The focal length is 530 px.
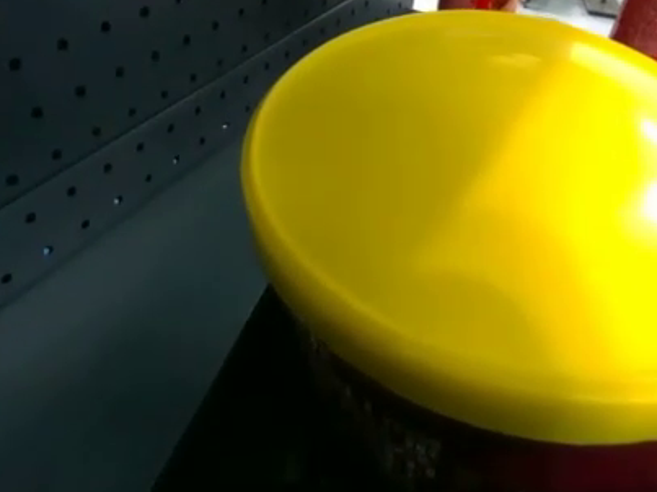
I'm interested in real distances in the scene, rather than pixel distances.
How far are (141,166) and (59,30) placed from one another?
0.091 metres

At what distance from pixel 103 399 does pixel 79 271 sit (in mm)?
89

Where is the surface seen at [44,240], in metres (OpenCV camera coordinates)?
(-0.153, -0.002, 0.314)

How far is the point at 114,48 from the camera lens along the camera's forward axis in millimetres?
314

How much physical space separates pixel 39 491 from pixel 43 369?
62 mm

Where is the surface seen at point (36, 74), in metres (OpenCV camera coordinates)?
(-0.140, -0.083, 0.282)

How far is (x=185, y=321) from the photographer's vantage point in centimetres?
29.6

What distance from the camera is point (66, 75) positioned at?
29.5 centimetres

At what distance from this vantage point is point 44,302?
0.310 m

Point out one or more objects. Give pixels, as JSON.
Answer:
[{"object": "yellow lid", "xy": [533, 219]}]

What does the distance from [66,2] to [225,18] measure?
117 mm

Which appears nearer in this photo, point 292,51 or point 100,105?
point 100,105

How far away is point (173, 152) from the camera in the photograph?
0.376 m

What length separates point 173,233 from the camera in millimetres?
345

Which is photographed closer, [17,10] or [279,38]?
[17,10]

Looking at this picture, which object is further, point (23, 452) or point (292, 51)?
point (292, 51)

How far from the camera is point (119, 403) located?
0.265m

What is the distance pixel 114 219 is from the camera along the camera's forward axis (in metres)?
0.349
